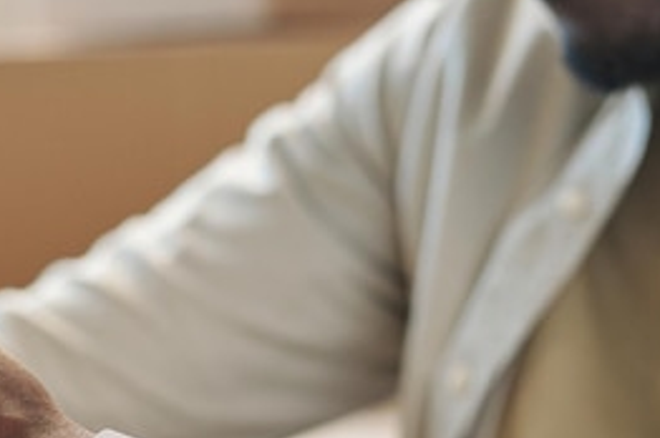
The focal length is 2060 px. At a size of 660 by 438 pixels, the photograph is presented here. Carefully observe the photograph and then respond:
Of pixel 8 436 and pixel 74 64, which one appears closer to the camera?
pixel 8 436

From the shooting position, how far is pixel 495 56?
3.86 ft

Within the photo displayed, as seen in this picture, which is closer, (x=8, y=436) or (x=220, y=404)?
(x=8, y=436)

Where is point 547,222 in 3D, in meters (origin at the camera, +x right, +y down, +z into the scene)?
(0.11, 0.00, 1.07)

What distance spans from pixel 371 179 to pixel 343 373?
0.38 ft

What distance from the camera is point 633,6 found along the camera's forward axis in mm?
1026

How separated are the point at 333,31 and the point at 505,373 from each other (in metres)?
0.58

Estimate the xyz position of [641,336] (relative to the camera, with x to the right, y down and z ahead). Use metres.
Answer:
(0.16, 0.06, 1.06)

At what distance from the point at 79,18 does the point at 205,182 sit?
51cm

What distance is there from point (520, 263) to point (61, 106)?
0.56 m

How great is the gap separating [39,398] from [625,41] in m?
0.42

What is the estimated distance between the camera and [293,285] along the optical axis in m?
1.18

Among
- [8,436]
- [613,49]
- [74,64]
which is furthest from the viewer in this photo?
[74,64]

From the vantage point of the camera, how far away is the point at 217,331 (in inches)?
46.3

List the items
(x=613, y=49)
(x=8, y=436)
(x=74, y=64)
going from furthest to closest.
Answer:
(x=74, y=64), (x=613, y=49), (x=8, y=436)

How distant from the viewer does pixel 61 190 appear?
1531 millimetres

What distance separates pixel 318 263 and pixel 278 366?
6 centimetres

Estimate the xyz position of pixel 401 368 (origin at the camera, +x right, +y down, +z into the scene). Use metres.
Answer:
(0.04, 0.09, 1.23)

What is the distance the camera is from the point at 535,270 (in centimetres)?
107

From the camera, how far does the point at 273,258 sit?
3.88ft

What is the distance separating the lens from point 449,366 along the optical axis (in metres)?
1.08

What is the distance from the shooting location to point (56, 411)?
0.73m

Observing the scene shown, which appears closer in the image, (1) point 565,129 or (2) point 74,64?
(1) point 565,129
